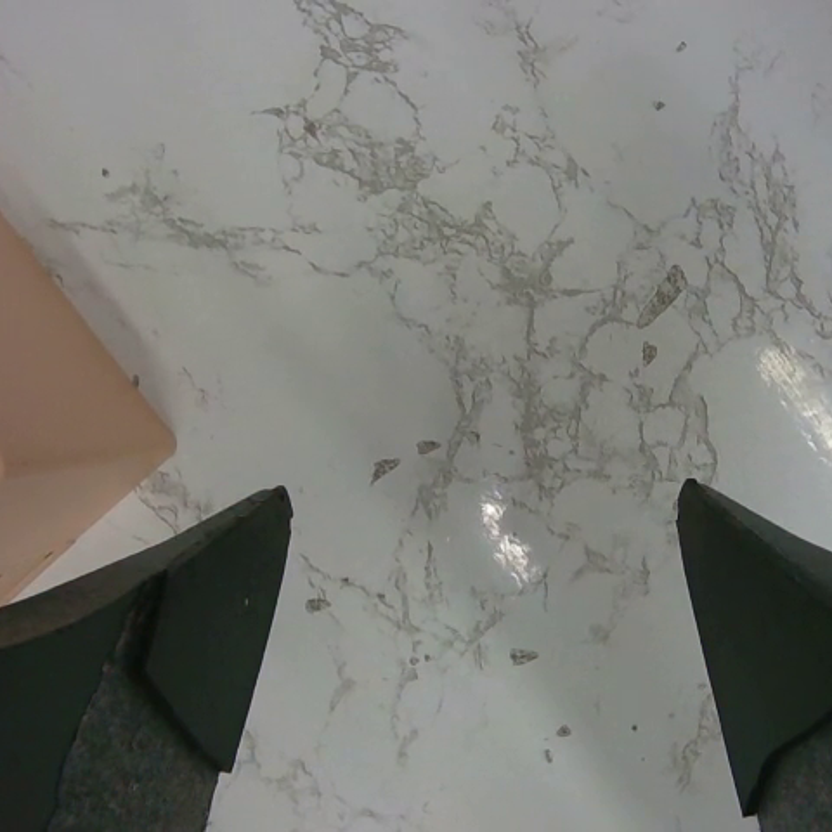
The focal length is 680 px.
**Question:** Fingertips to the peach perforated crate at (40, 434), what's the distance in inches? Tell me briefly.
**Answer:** roughly 6.1 in

